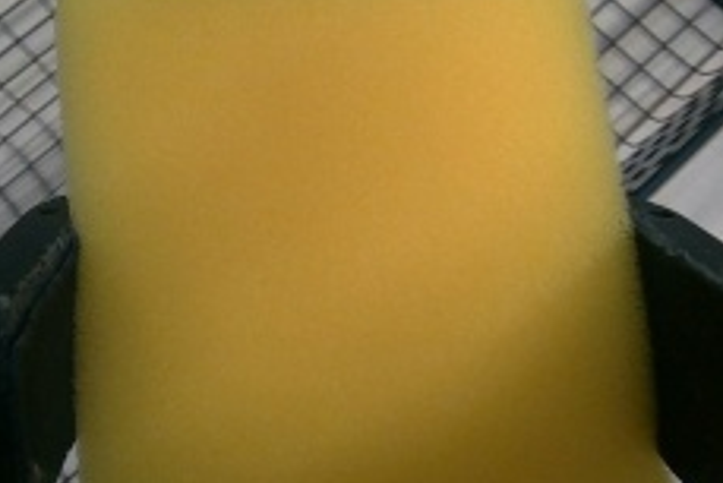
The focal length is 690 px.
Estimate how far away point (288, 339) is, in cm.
8.1
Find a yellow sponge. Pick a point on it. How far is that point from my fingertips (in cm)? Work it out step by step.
Where the fingertips would meet: at (342, 232), depth ≈ 11.4 cm
Yellow sponge: at (348, 266), depth ≈ 8.2 cm
Forward = object depth - fingertip depth = 8.2 - 11.4 = -3.2 cm
Right of the fingertips ≈ -0.2 cm
Down from the fingertips ≈ 0.2 cm
Straight-line distance = √(forward² + right² + down²) = √((-3.2)² + (-0.2)² + 0.2²) = 3.2 cm
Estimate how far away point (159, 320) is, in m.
0.082
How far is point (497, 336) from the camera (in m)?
0.081
